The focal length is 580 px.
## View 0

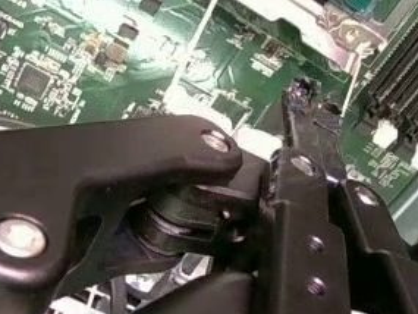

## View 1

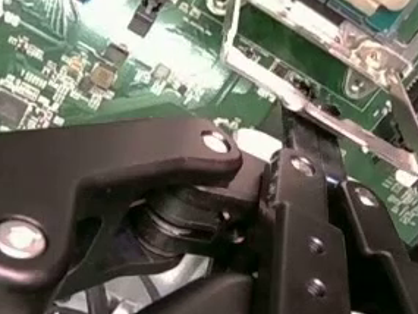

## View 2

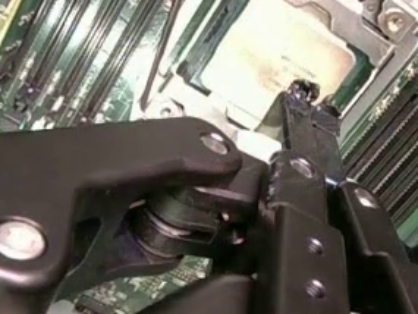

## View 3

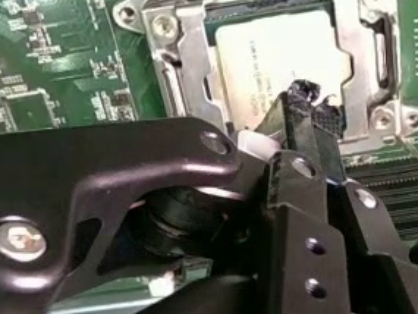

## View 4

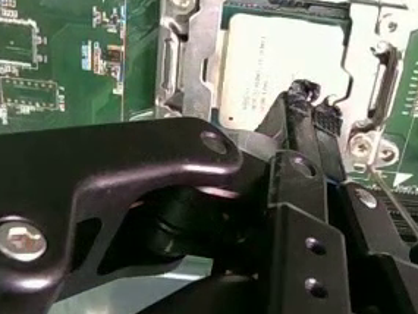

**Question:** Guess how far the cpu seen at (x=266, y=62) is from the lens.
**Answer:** 195 millimetres.

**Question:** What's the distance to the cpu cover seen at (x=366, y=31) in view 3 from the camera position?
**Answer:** 187 millimetres.

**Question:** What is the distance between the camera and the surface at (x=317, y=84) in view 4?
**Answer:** 196 millimetres.

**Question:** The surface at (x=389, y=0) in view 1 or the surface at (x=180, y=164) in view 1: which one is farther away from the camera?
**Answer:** The surface at (x=389, y=0) in view 1.

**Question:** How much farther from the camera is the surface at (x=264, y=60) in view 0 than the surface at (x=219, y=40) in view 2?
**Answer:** 39 millimetres.

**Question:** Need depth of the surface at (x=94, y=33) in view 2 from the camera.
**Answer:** 199 millimetres.

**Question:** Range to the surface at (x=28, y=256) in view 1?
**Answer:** 70 millimetres.

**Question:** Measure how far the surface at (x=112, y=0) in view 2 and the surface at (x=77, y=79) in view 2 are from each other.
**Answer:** 31 millimetres.

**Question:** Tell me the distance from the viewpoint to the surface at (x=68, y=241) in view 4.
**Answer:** 78 millimetres.

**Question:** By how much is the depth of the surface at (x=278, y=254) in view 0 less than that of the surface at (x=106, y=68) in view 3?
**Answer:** 121 millimetres.

